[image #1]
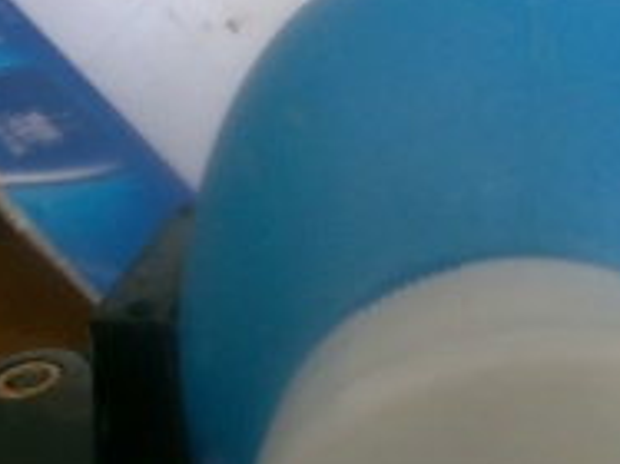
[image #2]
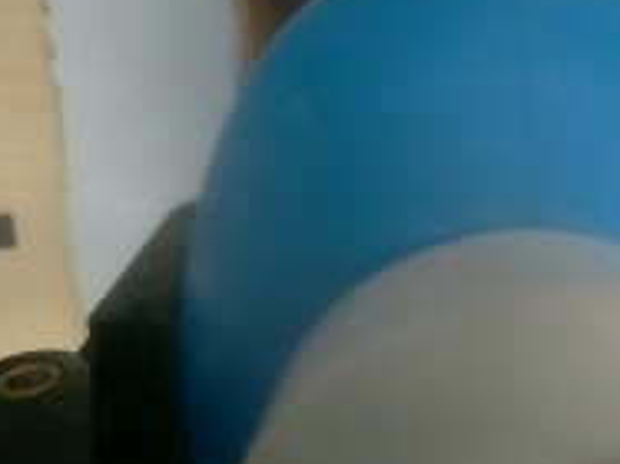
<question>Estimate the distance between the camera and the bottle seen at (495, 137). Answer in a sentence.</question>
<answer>Seen from the camera, the bottle seen at (495, 137) lies at a depth of 3.0 in.</answer>
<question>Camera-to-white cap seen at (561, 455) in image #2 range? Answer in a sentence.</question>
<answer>Relative to the camera, the white cap seen at (561, 455) in image #2 sits at a depth of 2.0 in.</answer>
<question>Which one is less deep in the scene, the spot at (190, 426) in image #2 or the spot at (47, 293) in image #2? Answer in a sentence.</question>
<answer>Of the spot at (190, 426) in image #2 and the spot at (47, 293) in image #2, the one in front from the camera's view is the spot at (190, 426) in image #2.</answer>
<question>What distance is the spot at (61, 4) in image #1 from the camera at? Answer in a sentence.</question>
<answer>The camera is separated from the spot at (61, 4) in image #1 by 15.6 in.</answer>
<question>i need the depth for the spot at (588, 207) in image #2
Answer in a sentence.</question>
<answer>The range from the camera to the spot at (588, 207) in image #2 is 3.0 in.</answer>
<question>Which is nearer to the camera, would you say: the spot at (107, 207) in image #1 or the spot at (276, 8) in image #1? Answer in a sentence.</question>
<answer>Of the spot at (107, 207) in image #1 and the spot at (276, 8) in image #1, the one in front from the camera's view is the spot at (107, 207) in image #1.</answer>
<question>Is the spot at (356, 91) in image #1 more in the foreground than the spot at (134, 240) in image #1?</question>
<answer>yes</answer>
